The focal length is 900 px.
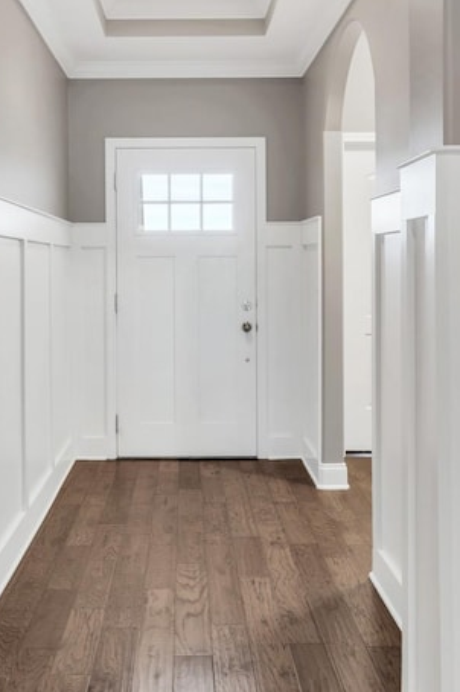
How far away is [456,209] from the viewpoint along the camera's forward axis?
1864 mm

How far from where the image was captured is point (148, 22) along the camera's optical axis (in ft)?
15.5

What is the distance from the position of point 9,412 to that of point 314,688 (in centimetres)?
161

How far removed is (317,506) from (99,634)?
5.67ft

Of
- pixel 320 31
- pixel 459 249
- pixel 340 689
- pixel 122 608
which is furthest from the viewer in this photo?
pixel 320 31

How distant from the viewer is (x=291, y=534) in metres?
3.93

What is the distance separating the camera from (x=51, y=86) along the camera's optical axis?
4739 millimetres

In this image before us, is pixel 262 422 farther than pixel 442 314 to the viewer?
Yes

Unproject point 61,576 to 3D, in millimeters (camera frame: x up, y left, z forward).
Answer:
(-867, 635, 3409)

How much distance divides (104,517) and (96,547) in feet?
1.47

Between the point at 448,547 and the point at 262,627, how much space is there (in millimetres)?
1187

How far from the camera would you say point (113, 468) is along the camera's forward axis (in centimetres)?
523

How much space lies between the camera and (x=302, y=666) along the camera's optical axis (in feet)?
8.68

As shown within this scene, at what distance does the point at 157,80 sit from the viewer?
5.35m

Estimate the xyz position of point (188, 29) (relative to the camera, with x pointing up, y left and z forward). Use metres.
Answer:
(1.70, 0.23, 4.80)

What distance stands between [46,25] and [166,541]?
249 centimetres

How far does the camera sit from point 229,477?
4991 mm

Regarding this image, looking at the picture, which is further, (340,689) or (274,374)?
(274,374)

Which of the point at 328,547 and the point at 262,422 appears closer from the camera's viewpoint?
the point at 328,547

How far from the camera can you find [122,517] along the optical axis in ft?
13.8

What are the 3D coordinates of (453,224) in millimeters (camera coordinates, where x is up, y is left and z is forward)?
(250, -459, 1865)

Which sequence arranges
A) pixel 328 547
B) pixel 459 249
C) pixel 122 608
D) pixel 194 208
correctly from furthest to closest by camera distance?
pixel 194 208 → pixel 328 547 → pixel 122 608 → pixel 459 249

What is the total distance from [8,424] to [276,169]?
2.64 metres
